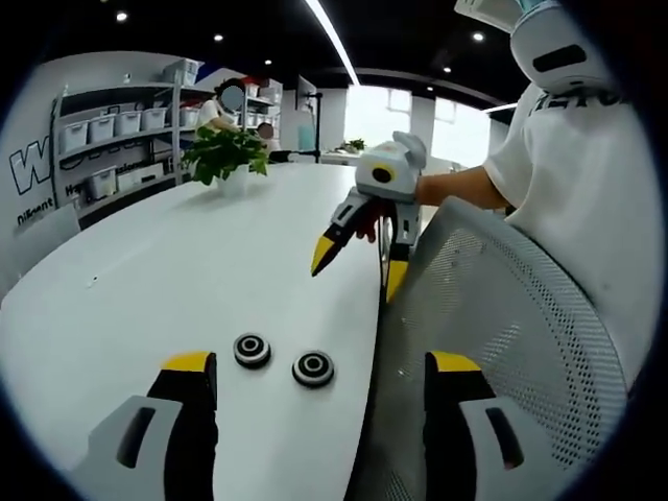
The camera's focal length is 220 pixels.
What's the depth of the wheels located at (254, 351) in this frame in meters?

0.219

Depth reading at the surface at (375, 152) in meters?

0.234

Hey, which is nearer the camera, the surface at (371, 69) or the surface at (195, 297)?

surface at (195, 297)

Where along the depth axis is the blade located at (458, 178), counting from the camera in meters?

Not in view

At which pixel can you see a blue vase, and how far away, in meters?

Not in view

